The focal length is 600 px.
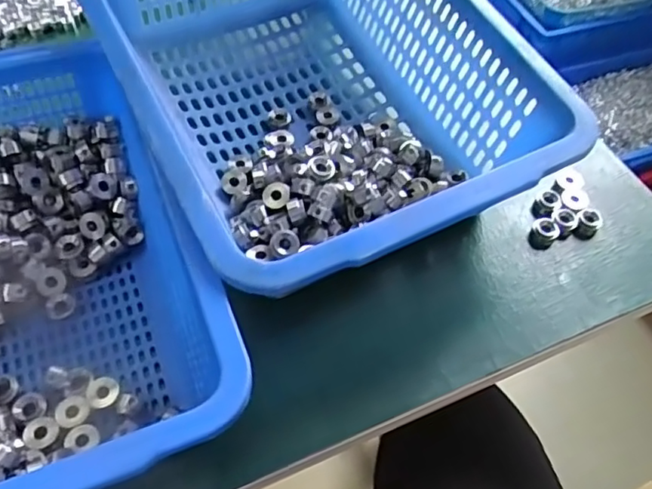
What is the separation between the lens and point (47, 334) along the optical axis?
1.319 ft

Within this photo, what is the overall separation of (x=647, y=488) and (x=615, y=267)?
0.782m

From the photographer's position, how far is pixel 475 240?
466 mm

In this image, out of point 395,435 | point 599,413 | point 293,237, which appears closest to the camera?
point 293,237

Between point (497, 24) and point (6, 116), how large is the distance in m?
0.364

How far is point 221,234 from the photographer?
0.328 metres

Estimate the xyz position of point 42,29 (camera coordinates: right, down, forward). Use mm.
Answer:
(-275, -209, 585)

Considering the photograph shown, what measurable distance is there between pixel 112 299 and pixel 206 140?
15.8 cm

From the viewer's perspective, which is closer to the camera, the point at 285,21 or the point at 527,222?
the point at 527,222

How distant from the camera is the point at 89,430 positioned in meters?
0.355

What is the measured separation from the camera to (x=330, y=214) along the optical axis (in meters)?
0.407

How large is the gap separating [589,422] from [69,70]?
144.2 cm

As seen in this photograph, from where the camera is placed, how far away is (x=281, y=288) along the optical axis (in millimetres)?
316

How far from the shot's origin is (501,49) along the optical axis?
0.439m

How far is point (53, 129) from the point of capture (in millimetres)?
444

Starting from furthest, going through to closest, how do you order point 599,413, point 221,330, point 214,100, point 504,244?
point 599,413 > point 214,100 > point 504,244 > point 221,330

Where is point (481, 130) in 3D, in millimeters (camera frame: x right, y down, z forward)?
(122, -90, 471)

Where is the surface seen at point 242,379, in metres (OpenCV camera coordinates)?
(-0.040, 0.066, 0.292)

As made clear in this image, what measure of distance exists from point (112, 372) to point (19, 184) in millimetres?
148

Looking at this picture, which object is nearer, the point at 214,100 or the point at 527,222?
the point at 527,222

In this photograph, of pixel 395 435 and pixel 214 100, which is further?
pixel 395 435

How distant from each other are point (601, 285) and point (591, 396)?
3.779ft

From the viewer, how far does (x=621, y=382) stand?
1.371m
